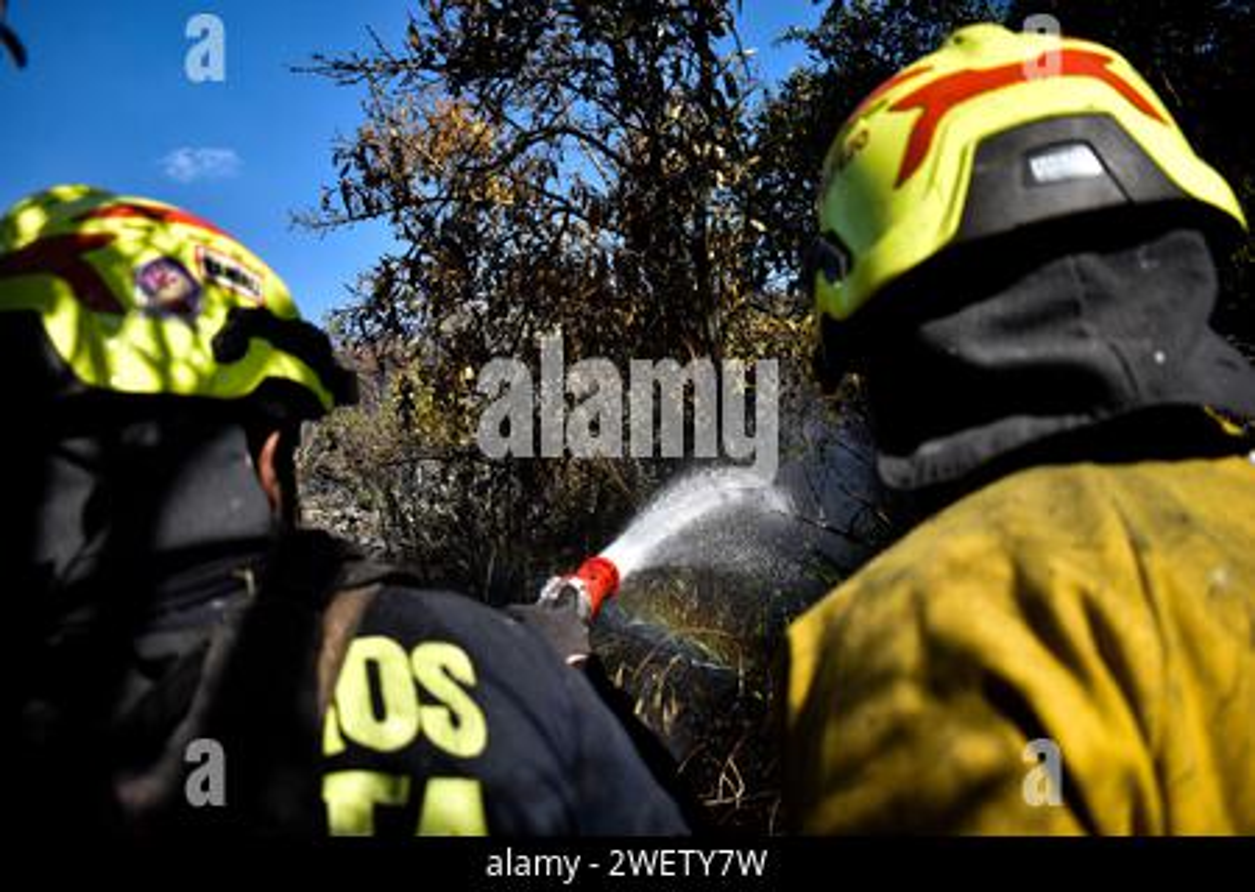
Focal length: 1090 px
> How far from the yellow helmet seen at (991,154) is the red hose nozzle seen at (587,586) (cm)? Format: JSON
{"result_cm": 69.7}
